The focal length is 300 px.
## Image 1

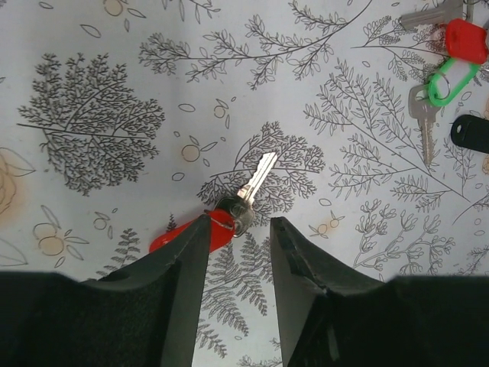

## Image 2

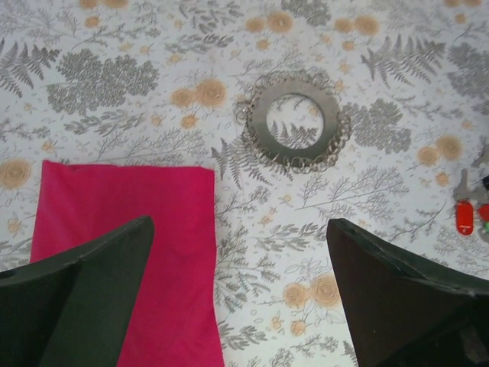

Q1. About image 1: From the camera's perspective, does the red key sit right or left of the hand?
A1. right

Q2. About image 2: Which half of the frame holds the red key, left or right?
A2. right

